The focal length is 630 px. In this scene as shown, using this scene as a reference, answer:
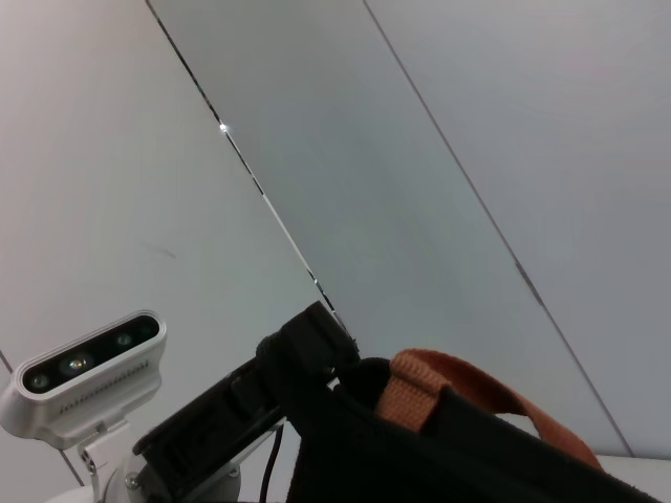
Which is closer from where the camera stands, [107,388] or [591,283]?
[107,388]

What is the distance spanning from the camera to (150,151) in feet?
3.024

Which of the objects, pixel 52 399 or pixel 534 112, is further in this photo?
pixel 534 112

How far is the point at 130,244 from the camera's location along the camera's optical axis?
88.5 cm

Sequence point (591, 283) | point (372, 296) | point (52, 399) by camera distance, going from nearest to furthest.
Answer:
point (52, 399) < point (591, 283) < point (372, 296)

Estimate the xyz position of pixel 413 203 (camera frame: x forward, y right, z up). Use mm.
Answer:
(703, 79, 55)

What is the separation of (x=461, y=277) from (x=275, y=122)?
1.092 feet

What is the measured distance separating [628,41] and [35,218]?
735 mm

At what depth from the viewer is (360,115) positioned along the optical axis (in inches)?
27.49

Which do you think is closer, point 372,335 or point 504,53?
point 504,53

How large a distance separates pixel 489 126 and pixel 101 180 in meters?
0.568

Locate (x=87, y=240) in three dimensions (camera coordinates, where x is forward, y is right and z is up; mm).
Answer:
(865, -345, 17)

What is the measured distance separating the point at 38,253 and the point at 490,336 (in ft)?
1.918

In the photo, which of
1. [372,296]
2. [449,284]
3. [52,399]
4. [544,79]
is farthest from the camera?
[372,296]

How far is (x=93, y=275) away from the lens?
33.82 inches

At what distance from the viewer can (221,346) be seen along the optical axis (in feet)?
2.976

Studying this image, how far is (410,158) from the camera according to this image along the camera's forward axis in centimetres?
66.6

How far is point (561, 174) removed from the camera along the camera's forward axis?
1.723 ft

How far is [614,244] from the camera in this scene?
518mm

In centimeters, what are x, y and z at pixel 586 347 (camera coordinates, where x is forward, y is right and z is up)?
(60.4, 23.0, -8.9)

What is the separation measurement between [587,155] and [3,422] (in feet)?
1.426

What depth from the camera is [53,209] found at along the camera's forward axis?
0.857m

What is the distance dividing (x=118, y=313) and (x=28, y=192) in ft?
0.653
